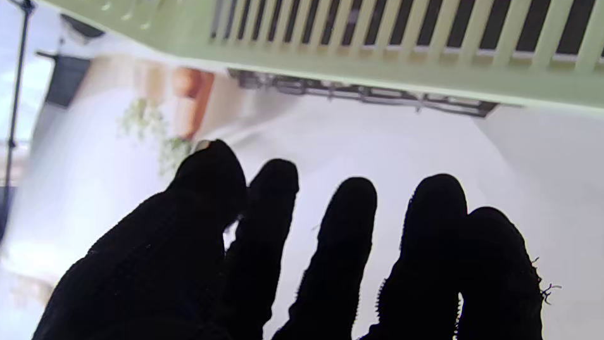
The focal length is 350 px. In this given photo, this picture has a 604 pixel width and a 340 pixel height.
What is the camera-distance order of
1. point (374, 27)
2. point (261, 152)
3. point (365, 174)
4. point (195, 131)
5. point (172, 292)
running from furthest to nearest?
point (195, 131), point (261, 152), point (365, 174), point (374, 27), point (172, 292)

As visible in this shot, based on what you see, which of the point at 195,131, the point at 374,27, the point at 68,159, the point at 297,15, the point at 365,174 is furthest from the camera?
the point at 68,159

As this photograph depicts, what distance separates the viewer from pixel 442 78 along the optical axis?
237 mm

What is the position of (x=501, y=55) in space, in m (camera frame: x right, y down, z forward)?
(0.120, -0.068, 0.217)

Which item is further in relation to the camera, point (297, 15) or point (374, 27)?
point (297, 15)

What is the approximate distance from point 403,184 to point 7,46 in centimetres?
276.2

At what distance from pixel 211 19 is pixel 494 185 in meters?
0.340

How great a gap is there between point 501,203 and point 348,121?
209 mm

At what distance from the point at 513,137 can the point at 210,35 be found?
32.9 centimetres

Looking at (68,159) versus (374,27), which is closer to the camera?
(374,27)

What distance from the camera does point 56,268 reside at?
31.79 inches

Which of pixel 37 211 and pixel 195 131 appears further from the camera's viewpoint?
pixel 37 211

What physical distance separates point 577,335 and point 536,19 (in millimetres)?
267

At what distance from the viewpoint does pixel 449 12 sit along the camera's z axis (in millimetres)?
239

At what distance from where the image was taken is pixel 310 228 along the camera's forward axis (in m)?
0.484

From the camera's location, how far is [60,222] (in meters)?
0.790

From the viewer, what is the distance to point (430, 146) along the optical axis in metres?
0.405

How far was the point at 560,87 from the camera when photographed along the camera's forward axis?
200 mm

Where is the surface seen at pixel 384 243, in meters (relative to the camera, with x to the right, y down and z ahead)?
(0.098, 0.088, 0.415)

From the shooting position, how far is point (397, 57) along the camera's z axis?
25.8cm

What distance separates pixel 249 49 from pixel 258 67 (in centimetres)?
2.5

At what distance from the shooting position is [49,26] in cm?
123.2

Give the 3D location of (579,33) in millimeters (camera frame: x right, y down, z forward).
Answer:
(152, -74, 199)
